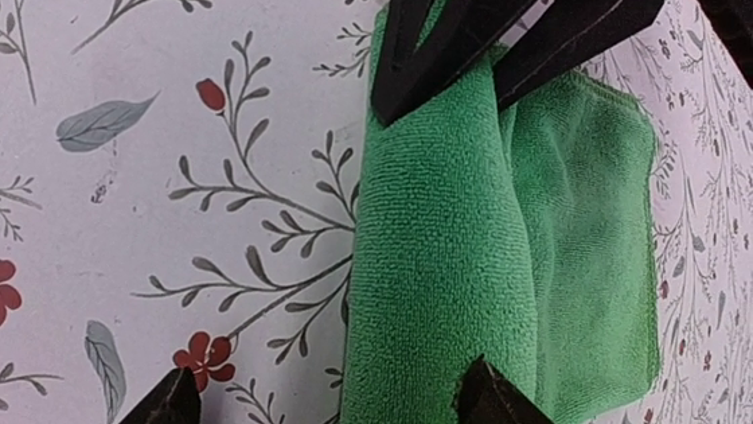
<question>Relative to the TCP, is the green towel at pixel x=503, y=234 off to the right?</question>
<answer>yes</answer>
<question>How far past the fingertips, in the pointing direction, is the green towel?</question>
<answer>about 0.021 metres</answer>
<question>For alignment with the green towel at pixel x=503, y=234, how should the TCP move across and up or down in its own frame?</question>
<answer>right: 0.041 metres, up: 0.027 metres</answer>
